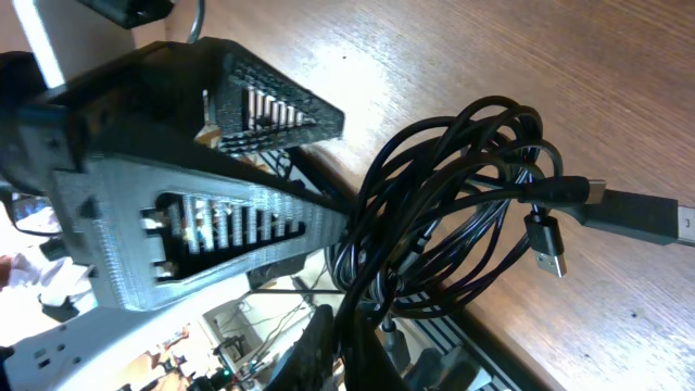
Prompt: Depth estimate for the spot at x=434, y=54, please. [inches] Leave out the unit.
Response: 12.1

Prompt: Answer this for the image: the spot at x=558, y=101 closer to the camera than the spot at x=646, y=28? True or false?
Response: False.

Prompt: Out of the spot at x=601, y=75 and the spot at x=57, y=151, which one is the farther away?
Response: spot at x=601, y=75

